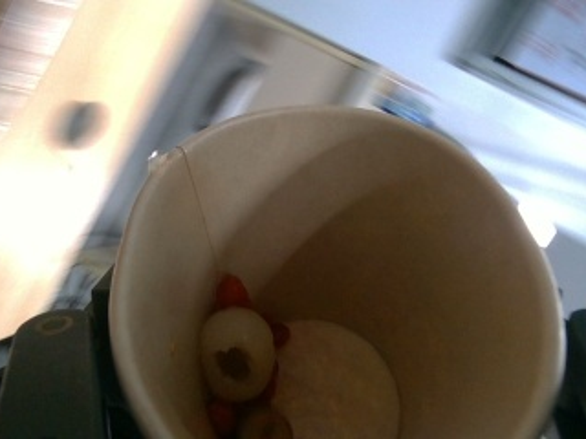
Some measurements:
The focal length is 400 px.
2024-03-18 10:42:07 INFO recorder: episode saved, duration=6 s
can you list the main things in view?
a cup, a string of beads, dark gripper parts, a blurry room

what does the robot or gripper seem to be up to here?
handling a cup

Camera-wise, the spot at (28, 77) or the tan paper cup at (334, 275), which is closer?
The tan paper cup at (334, 275).

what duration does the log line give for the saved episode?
6 s

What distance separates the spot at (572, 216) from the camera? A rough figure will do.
1764 mm.

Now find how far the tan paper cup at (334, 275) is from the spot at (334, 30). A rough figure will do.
1460 mm.

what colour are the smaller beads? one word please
red

